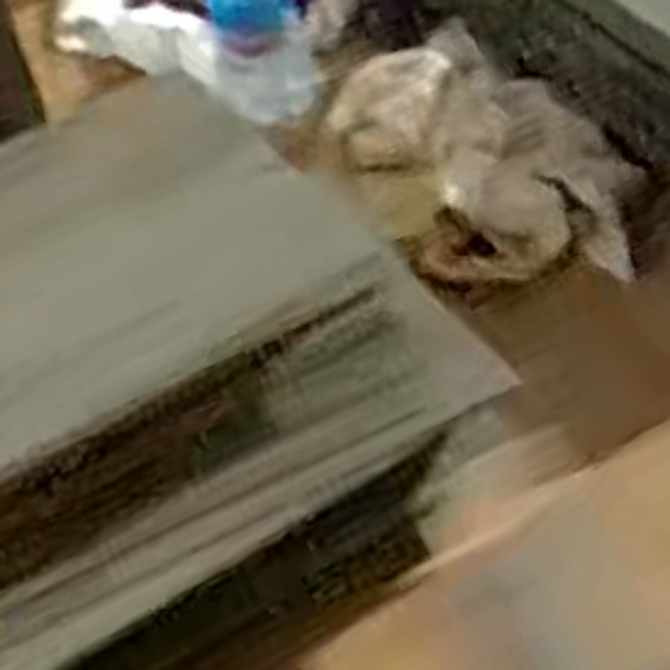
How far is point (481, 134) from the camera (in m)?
0.903
